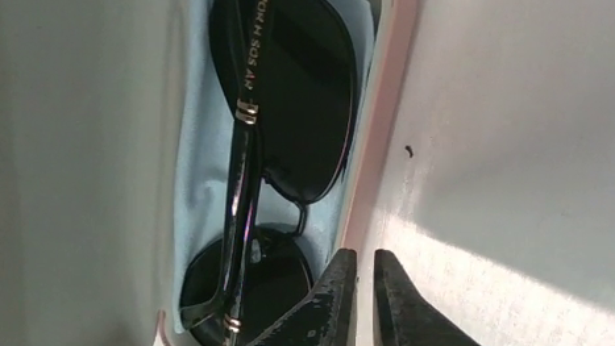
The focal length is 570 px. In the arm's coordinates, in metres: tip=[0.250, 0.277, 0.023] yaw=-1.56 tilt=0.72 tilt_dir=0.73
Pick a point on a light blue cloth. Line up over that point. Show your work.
Light blue cloth: pixel (200, 142)
Spot straight below the gripper: (395, 234)
Error right in the image ≈ -0.058 m
Error up in the image ≈ 0.024 m
Image right, in the arm's axes = (cos(yaw), sin(yaw)) = (cos(-1.56), sin(-1.56)) = (0.011, -1.000)
Image up, in the arm's axes = (-sin(yaw), cos(yaw)) = (1.000, 0.011)
Move = error right × image right + error up × image up = -0.058 × (0.011, -1.000) + 0.024 × (1.000, 0.011) = (0.023, 0.058) m
Target = tip + move = (0.250, 0.277) + (0.023, 0.058) = (0.273, 0.335) m
Length of the move = √(0.023² + 0.058²) = 0.062 m
Lined up before moving (within 0.02 m)? 0.062 ≥ 0.02, so no
